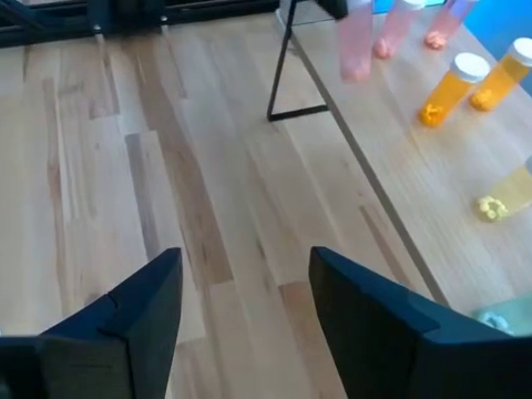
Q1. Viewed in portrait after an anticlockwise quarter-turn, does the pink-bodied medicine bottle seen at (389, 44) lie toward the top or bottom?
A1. Top

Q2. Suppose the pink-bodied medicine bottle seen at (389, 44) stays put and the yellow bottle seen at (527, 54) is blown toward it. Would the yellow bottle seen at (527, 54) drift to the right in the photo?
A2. No

